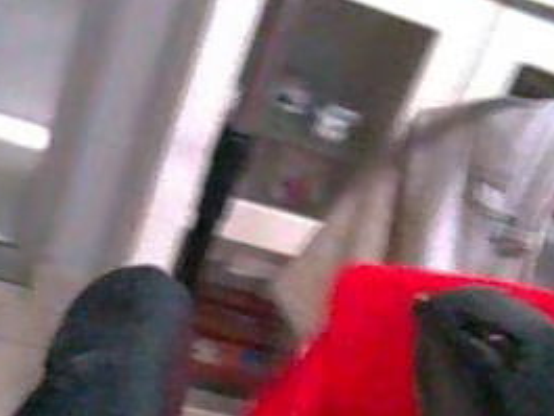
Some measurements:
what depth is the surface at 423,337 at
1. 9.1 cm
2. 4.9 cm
1. 9.1 cm
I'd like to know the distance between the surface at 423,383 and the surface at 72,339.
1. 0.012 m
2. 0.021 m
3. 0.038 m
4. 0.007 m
3. 0.038 m
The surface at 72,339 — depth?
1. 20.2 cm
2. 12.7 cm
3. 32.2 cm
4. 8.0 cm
4. 8.0 cm
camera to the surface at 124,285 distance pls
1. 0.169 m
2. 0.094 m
2. 0.094 m
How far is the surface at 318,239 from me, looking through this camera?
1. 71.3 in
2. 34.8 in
2. 34.8 in
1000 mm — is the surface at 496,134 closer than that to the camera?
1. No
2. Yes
2. Yes
